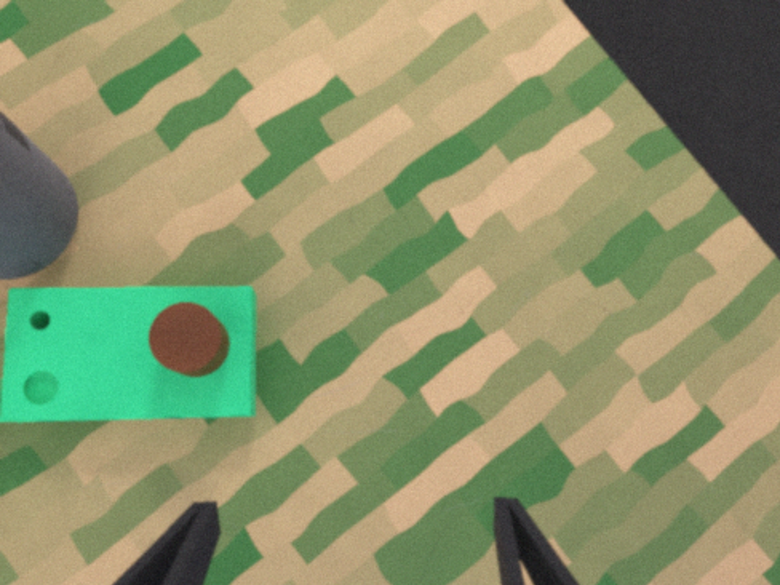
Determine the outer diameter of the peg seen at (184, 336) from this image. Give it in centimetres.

2.5

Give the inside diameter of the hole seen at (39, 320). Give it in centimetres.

0.7

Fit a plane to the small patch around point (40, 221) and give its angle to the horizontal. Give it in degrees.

90

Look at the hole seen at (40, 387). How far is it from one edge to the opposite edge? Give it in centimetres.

1.2

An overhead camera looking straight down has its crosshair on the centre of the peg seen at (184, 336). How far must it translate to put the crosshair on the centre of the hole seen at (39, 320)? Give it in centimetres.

5.8

